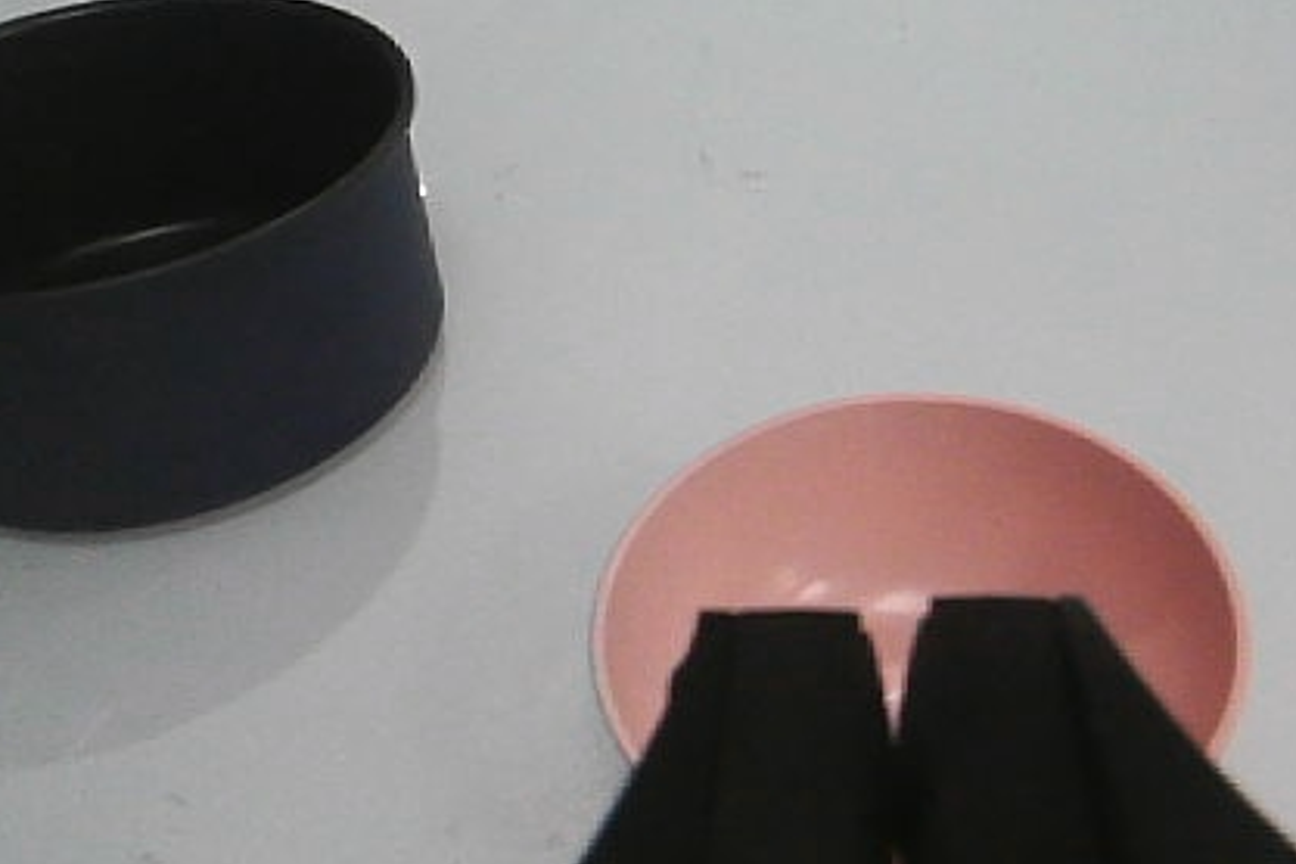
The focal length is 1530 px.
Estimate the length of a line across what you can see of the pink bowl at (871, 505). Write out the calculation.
Physical size ≈ 13.3 cm
Opposite edges: (603, 578), (1228, 571)
Apparent size = √((1228 − 603)² + (578 − 571)²) = 625 px
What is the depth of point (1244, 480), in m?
0.427
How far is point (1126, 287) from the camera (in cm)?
50.1
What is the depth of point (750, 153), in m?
0.573
